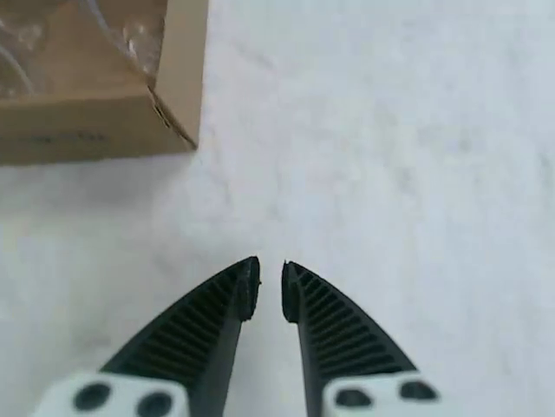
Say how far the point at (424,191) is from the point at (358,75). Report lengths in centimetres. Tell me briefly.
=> Between the point at (424,191) and the point at (358,75), the distance is 7 cm.
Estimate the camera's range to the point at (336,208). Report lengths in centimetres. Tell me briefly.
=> The distance between the lens and the point at (336,208) is 20 cm.
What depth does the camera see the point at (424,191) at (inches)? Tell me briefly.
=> In camera coordinates, the point at (424,191) has a depth of 8 in.
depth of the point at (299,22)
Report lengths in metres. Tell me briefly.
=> In this image, the depth of the point at (299,22) is roughly 0.23 m.
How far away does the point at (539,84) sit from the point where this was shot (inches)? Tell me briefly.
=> Looking through the camera, the point at (539,84) is about 8 in away.
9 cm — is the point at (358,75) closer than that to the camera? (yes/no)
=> no
